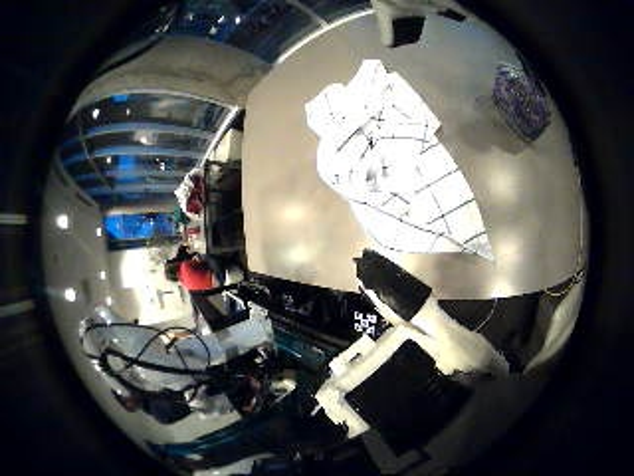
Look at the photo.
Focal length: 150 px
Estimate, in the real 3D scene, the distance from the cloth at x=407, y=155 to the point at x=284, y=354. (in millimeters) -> 612
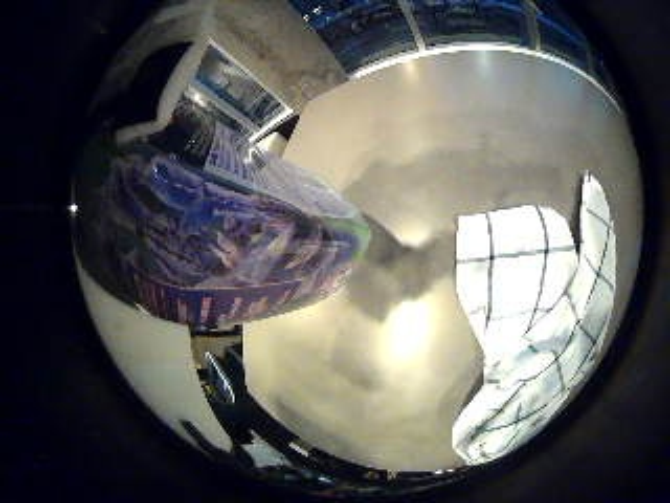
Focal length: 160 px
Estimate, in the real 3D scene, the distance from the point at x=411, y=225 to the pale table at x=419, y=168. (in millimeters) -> 76
